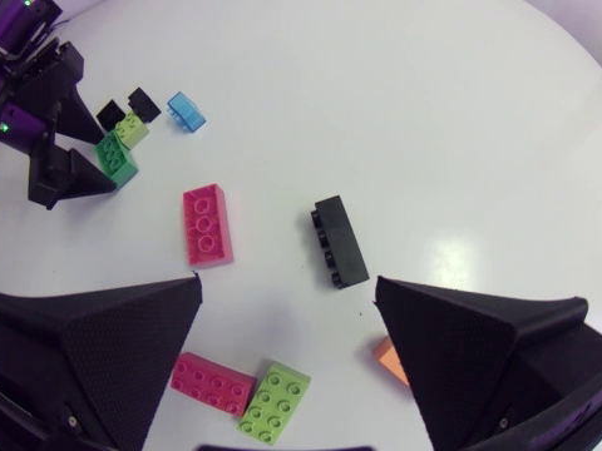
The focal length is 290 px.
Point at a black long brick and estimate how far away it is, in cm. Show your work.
Pixel: (340, 241)
Opposite edges: (324, 199), (352, 285)
Size in the image = sqrt((352 - 324)^2 + (285 - 199)^2) = 90 px
Real size ≈ 6.2 cm
Depth = focal length * real size / size in the image = 290 * 6.2 / 90 = 20.0 cm
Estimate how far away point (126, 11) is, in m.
0.428
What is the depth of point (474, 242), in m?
0.205
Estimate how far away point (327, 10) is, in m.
0.317
